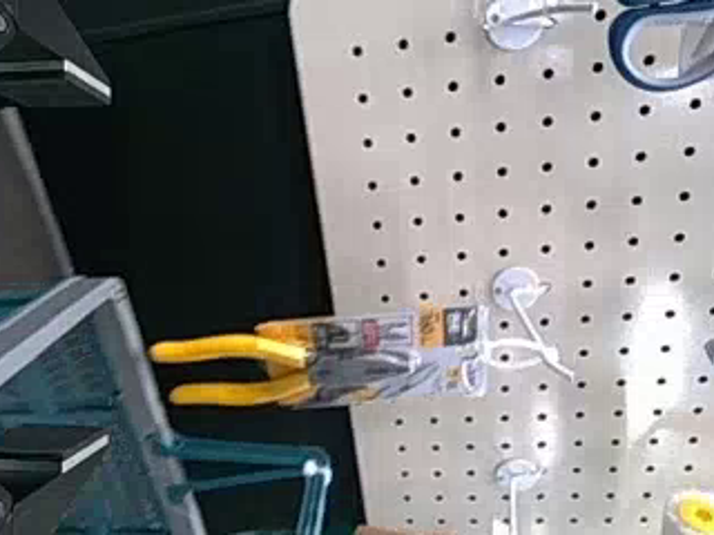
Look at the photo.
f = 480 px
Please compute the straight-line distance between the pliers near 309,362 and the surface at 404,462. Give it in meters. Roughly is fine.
0.19 meters.
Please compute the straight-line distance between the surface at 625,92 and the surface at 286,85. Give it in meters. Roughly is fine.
0.23 meters.
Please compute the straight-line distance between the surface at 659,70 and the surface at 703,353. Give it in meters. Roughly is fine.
0.21 meters.
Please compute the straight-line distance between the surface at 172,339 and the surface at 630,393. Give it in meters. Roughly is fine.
0.40 meters.
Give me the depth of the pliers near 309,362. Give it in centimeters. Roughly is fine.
29 centimeters.
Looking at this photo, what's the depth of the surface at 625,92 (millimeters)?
305 millimeters.
